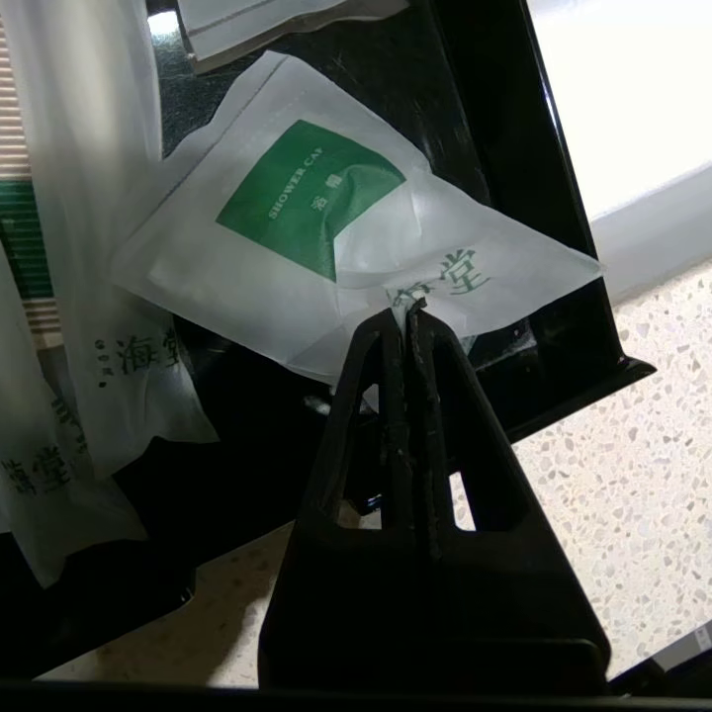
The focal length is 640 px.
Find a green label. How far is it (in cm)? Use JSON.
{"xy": [319, 176], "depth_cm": 15.6}
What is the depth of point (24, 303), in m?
0.152
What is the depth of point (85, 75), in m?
0.152
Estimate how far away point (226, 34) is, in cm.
17.9
